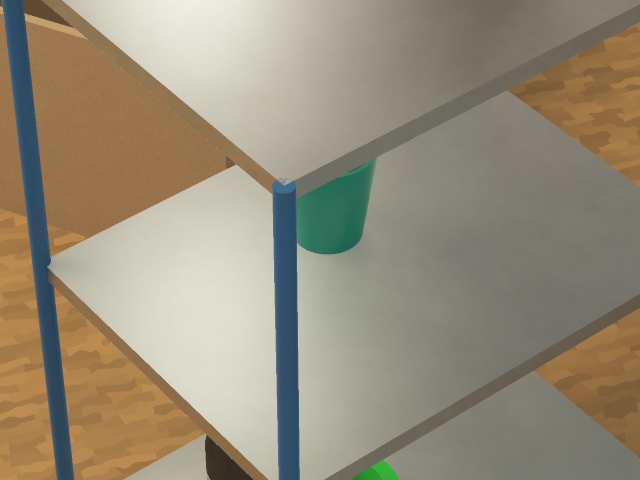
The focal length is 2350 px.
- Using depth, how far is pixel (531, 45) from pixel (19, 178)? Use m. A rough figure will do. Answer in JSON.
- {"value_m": 0.8}
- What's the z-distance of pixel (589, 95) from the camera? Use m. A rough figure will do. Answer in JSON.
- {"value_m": 2.2}
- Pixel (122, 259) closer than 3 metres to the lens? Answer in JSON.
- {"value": true}
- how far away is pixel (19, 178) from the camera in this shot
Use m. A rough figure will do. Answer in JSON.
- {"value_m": 2.0}
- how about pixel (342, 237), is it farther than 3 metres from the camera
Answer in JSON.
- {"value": false}
